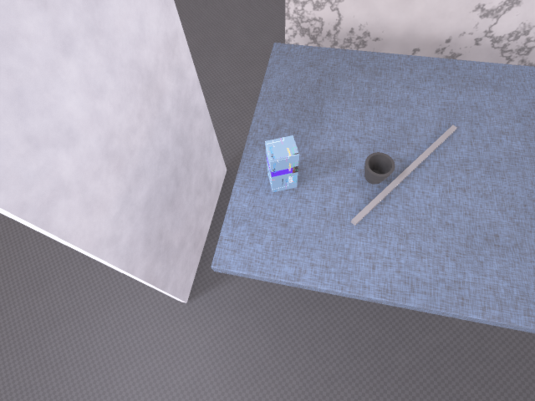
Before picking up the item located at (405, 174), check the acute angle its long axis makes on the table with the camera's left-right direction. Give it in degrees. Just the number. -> 42
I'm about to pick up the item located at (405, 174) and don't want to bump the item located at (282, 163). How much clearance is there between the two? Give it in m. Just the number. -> 0.107
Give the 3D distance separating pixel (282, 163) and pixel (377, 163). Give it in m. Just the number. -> 0.180
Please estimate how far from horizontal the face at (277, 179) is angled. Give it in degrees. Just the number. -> 90
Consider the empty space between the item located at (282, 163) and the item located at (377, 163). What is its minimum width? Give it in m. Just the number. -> 0.111
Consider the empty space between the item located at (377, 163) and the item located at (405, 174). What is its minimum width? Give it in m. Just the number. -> 0.011
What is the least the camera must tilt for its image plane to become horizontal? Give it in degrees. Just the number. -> 26
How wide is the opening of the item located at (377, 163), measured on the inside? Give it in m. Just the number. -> 0.038
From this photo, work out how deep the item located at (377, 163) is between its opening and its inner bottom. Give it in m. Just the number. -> 0.036
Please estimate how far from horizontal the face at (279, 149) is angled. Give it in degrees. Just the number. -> 0
